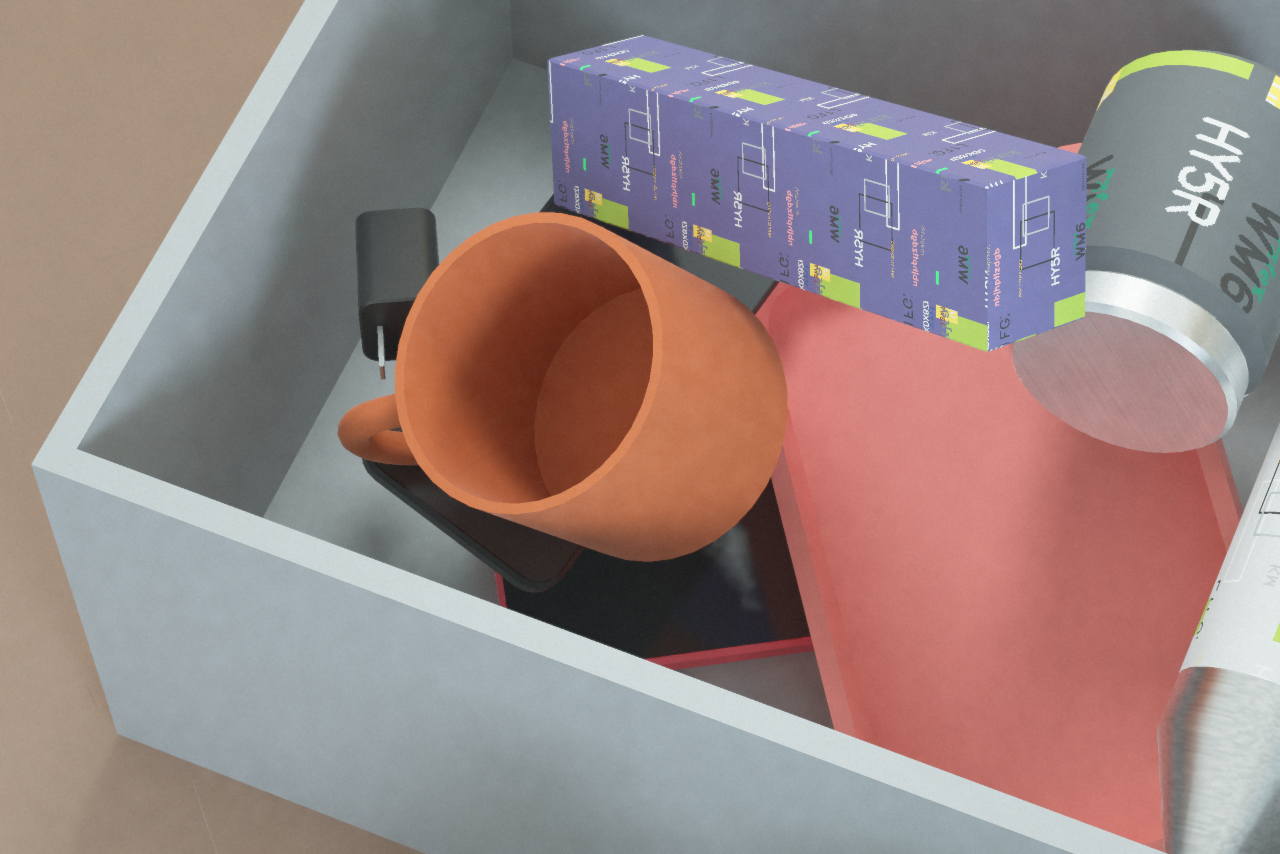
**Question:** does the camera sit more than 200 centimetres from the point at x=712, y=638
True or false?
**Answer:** False.

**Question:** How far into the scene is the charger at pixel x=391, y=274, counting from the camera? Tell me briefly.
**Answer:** Somewhere near 102.6 centimetres.

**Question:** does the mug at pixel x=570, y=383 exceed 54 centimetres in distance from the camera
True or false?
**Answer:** True.

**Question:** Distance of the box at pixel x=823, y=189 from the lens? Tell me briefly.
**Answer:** Its depth is about 95.0 centimetres.

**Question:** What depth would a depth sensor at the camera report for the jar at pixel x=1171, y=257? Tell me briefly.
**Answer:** 95.9 centimetres.

